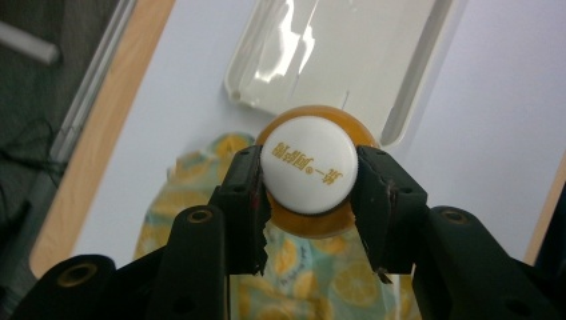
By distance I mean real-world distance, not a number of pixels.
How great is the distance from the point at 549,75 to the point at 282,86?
0.291 meters

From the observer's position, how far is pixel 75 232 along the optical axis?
407 mm

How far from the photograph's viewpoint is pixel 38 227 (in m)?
1.172

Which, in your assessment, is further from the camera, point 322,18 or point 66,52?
point 66,52

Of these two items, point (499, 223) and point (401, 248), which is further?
point (499, 223)

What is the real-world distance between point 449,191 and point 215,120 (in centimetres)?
28.7

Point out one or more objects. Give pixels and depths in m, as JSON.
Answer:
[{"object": "orange bottle", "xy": [307, 166], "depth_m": 0.095}, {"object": "cream tray", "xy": [413, 86], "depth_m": 0.331}, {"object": "yellow lemon-print bag", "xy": [314, 274], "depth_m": 0.334}]

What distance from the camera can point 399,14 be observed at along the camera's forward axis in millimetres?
340

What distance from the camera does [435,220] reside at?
6.9cm

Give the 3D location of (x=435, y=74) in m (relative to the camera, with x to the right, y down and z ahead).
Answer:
(0.175, -0.099, 0.330)

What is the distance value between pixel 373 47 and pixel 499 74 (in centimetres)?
14.1

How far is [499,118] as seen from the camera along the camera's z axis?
314 mm

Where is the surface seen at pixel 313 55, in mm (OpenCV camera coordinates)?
(36, -128, 353)

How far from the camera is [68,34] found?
124.0 centimetres

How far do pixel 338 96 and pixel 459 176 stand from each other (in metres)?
0.162

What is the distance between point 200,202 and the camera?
25.6 cm

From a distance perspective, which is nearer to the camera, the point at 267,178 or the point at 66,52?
the point at 267,178

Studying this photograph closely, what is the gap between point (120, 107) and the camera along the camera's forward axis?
16.46 inches
